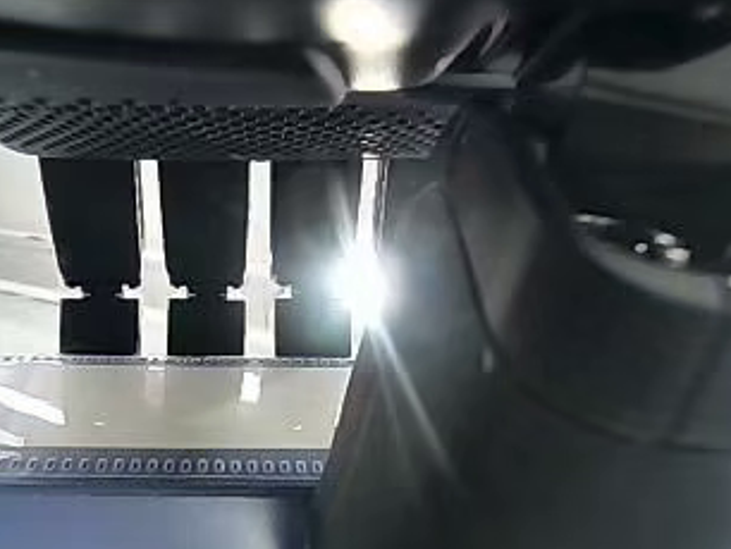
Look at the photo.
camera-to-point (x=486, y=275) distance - 6cm
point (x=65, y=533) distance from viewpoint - 10cm
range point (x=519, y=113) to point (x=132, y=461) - 7cm
